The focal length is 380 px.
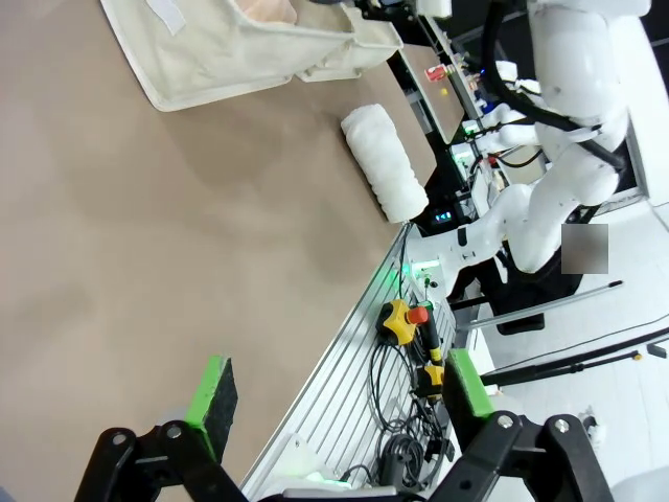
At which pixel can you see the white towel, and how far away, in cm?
(385, 162), 62.4 cm

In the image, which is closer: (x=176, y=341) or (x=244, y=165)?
(x=176, y=341)

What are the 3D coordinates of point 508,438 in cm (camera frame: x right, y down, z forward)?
(4.8, 5.0, 8.8)

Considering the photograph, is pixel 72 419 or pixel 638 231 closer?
pixel 72 419

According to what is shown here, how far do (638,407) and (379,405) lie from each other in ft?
7.126

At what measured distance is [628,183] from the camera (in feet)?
10.505

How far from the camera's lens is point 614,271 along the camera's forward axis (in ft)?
8.910

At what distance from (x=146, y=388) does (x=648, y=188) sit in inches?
175.10

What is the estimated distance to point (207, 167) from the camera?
36.9 cm

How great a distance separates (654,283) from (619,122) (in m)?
3.094

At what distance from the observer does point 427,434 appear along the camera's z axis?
0.863 metres

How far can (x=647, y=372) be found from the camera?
1844 millimetres

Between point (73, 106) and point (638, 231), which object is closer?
point (73, 106)

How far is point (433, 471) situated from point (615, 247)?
3286 millimetres

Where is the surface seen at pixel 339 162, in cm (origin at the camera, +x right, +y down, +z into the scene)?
(0.8, -15.3, 60.2)

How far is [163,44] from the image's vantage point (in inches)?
11.52

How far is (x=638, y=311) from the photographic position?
226.0 cm

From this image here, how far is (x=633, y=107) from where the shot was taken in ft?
9.170
